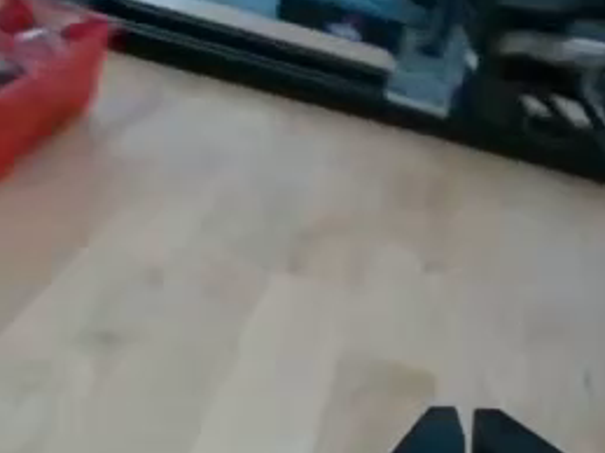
Q1. From the viewpoint of this shot, is the spot at pixel (288, 94) under 1000 mm away? Return JSON.
A1. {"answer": true}

Q2. distance camera the spot at pixel (444, 435)
I need it in millimeters. A rough figure will do. Return JSON.
A2. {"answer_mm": 92}

Q3. dist the spot at pixel (230, 419) to the spot at pixel (288, 94)? I need it in millimeters. A rough figure will do. Return JSON.
A3. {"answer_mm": 346}

Q4. How far away from the viewer does the spot at pixel (230, 419) sit? I need it in millimeters. A rough figure will do. Return JSON.
A4. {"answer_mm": 310}

Q5. Check whether the distance from the camera to the spot at pixel (150, 19) exceeds 1400 mm. Return JSON.
A5. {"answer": false}

Q6. how far apart the spot at pixel (150, 19) and the spot at pixel (316, 134)
I need it in millimeters. A rough figure will do. Return JSON.
A6. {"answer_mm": 189}

Q7. How much distance separates the camera from the spot at pixel (316, 134)? I need it in millimeters. A rough figure will do. Return JSON.
A7. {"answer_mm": 558}

Q8. What depth would a depth sensor at the camera report for the spot at pixel (36, 108)? I need it in millimeters. A rough figure will do. Return JSON.
A8. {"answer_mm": 453}

